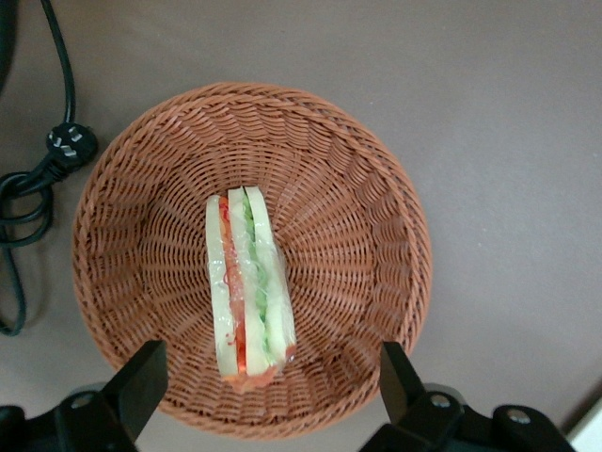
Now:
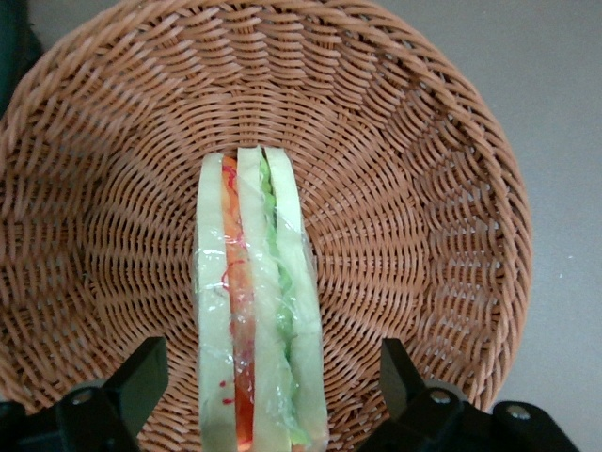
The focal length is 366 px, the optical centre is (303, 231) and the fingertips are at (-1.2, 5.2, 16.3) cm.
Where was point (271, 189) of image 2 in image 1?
[251, 216]
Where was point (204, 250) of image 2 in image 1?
[212, 261]
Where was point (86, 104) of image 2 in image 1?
[130, 176]
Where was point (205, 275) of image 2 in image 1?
[213, 276]
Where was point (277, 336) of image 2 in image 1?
[255, 307]
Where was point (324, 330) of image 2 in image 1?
[306, 302]
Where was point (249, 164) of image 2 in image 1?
[236, 200]
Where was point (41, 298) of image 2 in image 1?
[120, 302]
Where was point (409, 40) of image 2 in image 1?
[327, 109]
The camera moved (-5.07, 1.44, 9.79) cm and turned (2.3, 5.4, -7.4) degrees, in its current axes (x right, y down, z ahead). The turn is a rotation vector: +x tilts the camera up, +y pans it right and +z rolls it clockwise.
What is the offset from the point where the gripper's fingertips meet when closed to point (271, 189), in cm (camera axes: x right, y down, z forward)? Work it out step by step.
Same point in image 1: (251, 216)
Lens distortion: small
Corrected for the turn = (251, 216) rotated by (-2.3, -5.4, 7.4) degrees = (217, 222)
Shift in x = 217 − 271 = -54 px
Pixels from centre = 217 − 303 = -86 px
Depth = (focal length × move right − pixels from centre × move ahead) / shift = (366 × (-5.07) − (-86) × 9.79) / (-54) = (-1855.62 − (-841.94)) / (-54) = -1013.68 / (-54) = 18.8 cm
Right of the camera = (x − centre x) × depth / focal length = (271 − 303) × 18.8 / 366 = -1.6 cm
Down from the camera = (y − centre y) × depth / focal length = (189 − 231) × 18.8 / 366 = -2.2 cm
Offset = (right, down, depth) − fingertips = (-1.6, -2.2, 18.8) − (-1.2, 5.2, 16.3) = (-0.4, -7.4, 2.5) cm
If I closed now, would that point be between the fingertips? no
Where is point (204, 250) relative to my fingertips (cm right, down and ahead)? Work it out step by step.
Same point in image 1: (212, 261)
Lens distortion: small
Corrected for the turn = (212, 261) rotated by (-2.3, -5.4, 7.4) degrees = (170, 262)
Shift in x = 170 − 204 = -34 px
Pixels from centre = 170 − 303 = -133 px
Depth = (focal length × move right − pixels from centre × move ahead) / shift = (366 × (-5.07) − (-133) × 9.79) / (-34) = (-1855.62 − (-1302.07)) / (-34) = -553.55 / (-34) = 16.3 cm
Right of the camera = (x − centre x) × depth / focal length = (204 − 303) × 16.3 / 366 = -4.4 cm
Down from the camera = (y − centre y) × depth / focal length = (250 − 231) × 16.3 / 366 = 0.8 cm
Offset = (right, down, depth) − fingertips = (-4.4, 0.8, 16.3) − (-1.2, 5.2, 16.3) = (-3.2, -4.4, 0.0) cm
If I closed now, would that point be between the fingertips? no
